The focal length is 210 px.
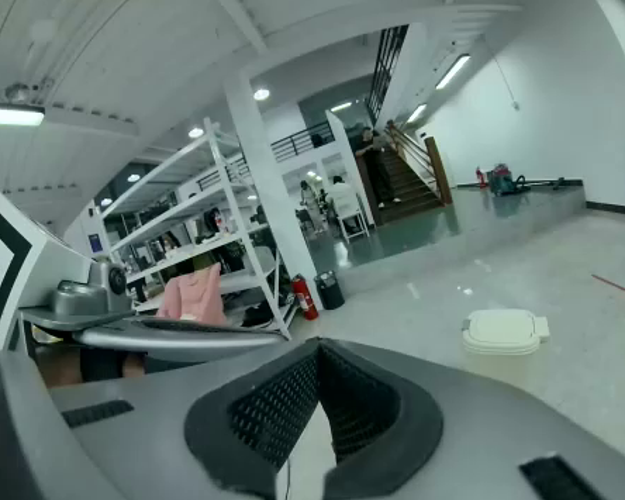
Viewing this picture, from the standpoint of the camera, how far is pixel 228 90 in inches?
68.05

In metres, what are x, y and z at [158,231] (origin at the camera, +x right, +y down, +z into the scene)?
(-1.786, -0.193, 2.176)

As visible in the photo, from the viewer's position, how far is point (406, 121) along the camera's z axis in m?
5.101

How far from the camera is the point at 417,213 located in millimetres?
3457

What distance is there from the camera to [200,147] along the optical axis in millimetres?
1518

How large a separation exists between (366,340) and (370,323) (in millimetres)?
193

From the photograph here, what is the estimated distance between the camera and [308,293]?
1.965 meters

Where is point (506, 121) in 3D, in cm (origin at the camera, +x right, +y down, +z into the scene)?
(311.2, -204.2, 231.7)

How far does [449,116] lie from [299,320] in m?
5.370

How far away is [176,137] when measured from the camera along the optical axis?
5.396 m

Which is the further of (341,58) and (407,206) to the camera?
(341,58)

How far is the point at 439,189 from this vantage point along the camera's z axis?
337.5cm

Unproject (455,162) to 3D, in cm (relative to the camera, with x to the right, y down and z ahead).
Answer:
(357.7, -217.0, 443.9)

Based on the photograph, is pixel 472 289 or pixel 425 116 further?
pixel 425 116

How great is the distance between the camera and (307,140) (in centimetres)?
721.4

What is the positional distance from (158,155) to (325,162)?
5434mm

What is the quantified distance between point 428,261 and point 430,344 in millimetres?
1048

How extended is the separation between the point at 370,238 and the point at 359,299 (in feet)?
4.063

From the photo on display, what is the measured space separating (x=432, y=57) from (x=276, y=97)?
220.33 inches

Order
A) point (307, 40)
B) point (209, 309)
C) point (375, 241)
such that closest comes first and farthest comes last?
1. point (209, 309)
2. point (307, 40)
3. point (375, 241)

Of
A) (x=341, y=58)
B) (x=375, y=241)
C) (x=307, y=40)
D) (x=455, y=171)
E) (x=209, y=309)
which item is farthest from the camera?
(x=341, y=58)

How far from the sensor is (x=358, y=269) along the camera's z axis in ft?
6.881
